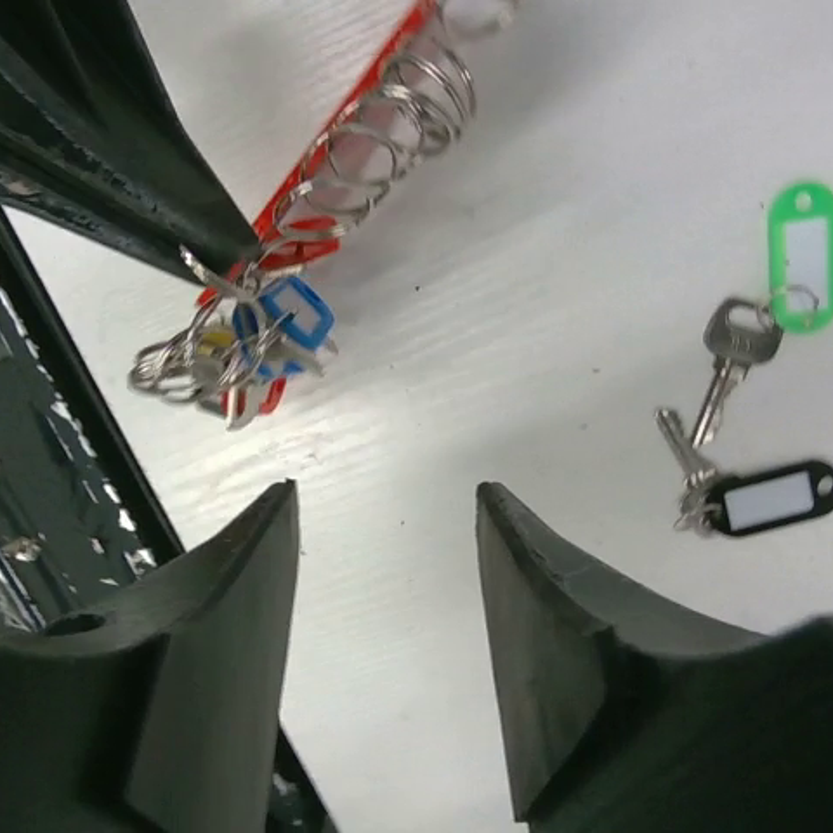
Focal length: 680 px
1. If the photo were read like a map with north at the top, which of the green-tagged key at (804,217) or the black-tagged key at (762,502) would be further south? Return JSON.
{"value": "the black-tagged key"}
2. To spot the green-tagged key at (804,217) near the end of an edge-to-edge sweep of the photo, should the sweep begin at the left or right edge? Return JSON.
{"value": "left"}
